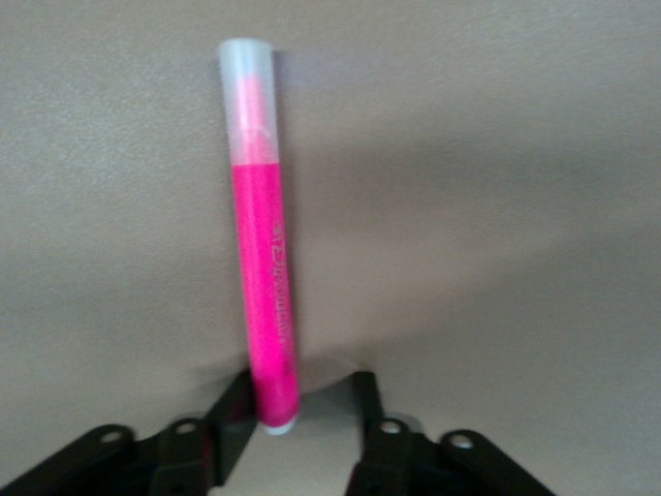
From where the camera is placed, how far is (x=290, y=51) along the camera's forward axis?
12.5cm

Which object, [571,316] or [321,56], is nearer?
[321,56]

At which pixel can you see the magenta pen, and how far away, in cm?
(263, 279), 12.6 cm

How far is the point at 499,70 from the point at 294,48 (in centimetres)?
6.5

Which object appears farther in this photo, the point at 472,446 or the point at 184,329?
the point at 184,329

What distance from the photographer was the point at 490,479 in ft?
0.309

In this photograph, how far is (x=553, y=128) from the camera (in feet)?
0.430

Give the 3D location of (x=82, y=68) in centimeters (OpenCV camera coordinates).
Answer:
(-7.9, -5.7, 12.5)

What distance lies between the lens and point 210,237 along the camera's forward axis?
13.9 cm

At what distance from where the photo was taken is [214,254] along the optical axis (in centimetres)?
14.0

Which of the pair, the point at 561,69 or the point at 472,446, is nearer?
the point at 472,446

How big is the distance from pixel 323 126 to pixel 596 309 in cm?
11.9

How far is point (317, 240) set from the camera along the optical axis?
0.139m

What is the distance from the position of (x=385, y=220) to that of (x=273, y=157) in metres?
0.043

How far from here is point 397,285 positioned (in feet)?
0.471

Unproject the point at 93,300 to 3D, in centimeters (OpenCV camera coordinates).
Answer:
(-8.7, 1.8, 14.4)

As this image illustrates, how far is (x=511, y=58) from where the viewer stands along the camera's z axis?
12.6 cm

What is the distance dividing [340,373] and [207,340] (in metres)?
0.051
